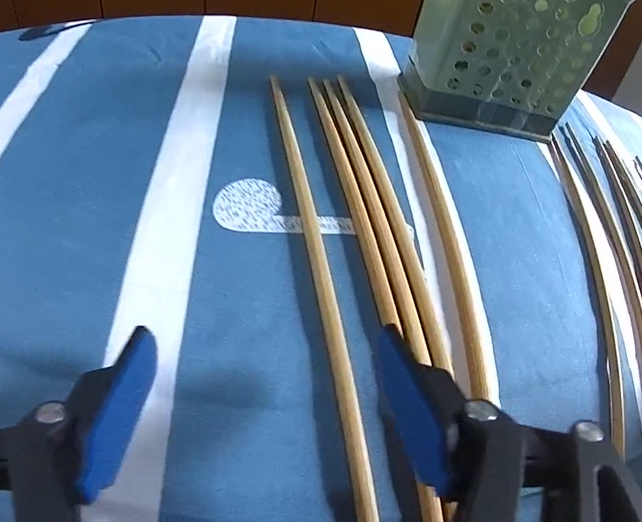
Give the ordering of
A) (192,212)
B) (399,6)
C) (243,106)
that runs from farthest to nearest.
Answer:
(399,6)
(243,106)
(192,212)

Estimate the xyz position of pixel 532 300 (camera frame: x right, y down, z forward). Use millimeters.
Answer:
(110, 22, 187)

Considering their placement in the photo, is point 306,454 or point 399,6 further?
point 399,6

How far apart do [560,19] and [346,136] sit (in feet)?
0.54

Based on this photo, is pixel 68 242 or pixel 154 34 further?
pixel 154 34

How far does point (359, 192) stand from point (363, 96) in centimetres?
9.8

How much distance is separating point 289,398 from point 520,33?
0.24 metres

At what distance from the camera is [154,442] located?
122 mm

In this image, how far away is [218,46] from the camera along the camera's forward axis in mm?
266

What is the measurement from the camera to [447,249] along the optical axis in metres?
0.19

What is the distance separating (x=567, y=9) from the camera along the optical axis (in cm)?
17.6

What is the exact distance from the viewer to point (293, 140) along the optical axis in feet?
0.69

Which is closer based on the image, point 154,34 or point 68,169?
point 68,169

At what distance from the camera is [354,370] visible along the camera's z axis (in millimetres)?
152

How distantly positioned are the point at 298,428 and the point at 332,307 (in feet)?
0.17

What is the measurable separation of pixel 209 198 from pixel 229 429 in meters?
0.11

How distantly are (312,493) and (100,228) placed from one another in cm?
14.4

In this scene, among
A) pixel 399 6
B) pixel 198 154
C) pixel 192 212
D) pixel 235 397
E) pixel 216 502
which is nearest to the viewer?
pixel 216 502

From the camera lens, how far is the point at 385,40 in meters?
0.32

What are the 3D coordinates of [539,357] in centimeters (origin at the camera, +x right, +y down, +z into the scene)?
(10.7, 4.7, 16.9)

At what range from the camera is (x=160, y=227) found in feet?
0.56

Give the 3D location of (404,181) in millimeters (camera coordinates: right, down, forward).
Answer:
(47, -43, 218)

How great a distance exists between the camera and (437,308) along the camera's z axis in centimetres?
17.5
